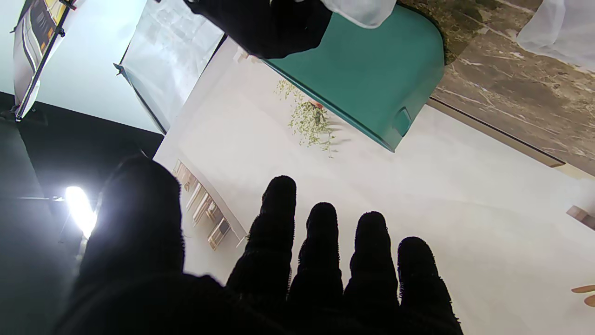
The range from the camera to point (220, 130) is 41.7 inches.
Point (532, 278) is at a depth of 17.9 inches.
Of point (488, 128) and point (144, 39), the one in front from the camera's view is point (488, 128).
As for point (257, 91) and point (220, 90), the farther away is point (220, 90).
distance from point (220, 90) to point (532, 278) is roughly 46.1 inches
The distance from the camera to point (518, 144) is 18.6 inches.
